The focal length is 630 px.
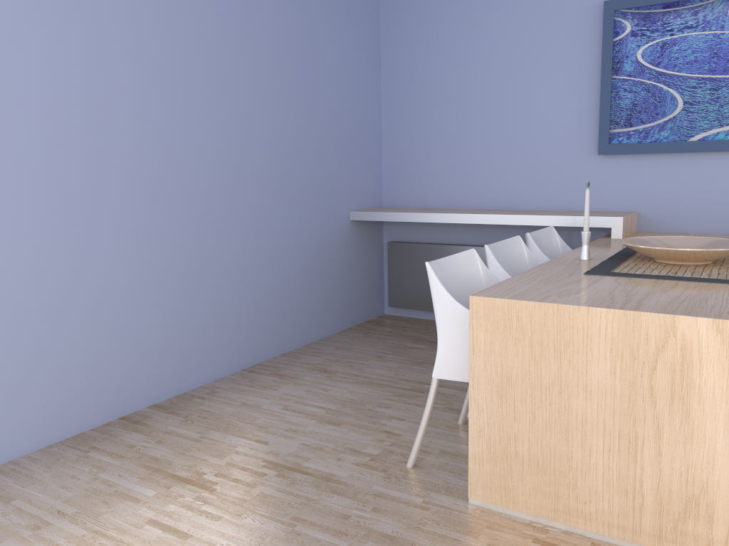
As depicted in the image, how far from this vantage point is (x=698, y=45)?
354 cm

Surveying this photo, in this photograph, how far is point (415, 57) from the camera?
14.9 feet

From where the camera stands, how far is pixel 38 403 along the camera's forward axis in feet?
8.59

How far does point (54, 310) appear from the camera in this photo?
2647 mm

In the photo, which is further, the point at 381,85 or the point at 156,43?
the point at 381,85

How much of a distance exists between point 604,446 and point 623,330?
0.36 metres

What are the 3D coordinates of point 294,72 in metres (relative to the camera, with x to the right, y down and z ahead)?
(-0.43, -1.22, 3.86)

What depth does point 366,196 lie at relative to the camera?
15.3 feet

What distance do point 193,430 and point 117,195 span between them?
3.66ft

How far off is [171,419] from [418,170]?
259 centimetres

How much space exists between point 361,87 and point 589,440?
3253mm

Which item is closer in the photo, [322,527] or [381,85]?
[322,527]

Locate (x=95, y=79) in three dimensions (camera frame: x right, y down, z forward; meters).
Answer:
(-1.17, -0.84, 2.73)

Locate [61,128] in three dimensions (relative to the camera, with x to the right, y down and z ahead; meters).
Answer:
(-1.26, -0.60, 2.62)

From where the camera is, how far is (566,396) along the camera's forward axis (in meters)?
1.91

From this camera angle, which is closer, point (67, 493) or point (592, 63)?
point (67, 493)

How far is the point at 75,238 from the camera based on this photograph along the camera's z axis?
8.87 ft

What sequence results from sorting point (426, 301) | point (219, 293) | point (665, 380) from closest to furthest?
1. point (665, 380)
2. point (219, 293)
3. point (426, 301)

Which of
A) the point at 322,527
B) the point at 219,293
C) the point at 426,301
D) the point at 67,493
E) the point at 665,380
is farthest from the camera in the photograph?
the point at 426,301

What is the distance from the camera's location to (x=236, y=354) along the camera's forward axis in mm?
3597

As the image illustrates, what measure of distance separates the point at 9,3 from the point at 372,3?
107 inches

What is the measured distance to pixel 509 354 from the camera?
1.99 meters

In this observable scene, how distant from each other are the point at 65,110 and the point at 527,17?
9.46ft
